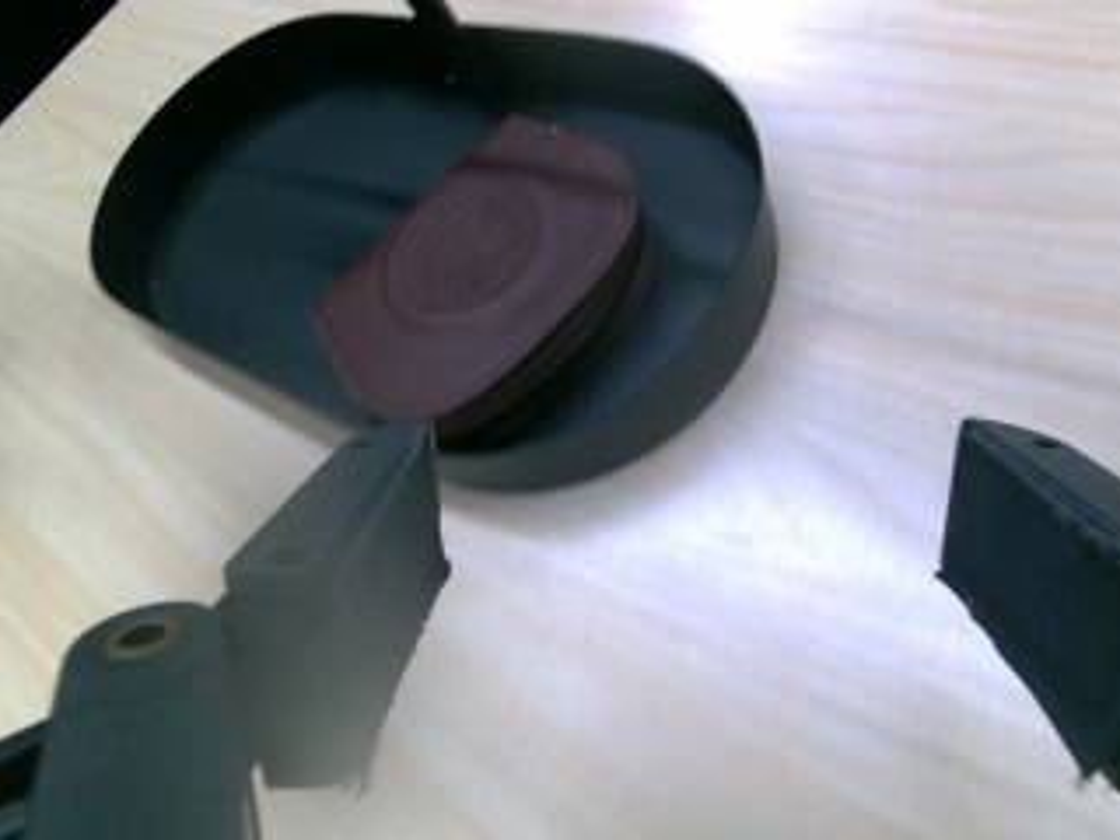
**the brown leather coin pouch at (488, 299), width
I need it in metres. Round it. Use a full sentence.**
For the brown leather coin pouch at (488, 299), the width is 0.10 metres.

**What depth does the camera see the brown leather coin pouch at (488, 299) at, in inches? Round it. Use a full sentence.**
The distance between the lens and the brown leather coin pouch at (488, 299) is 9 inches.

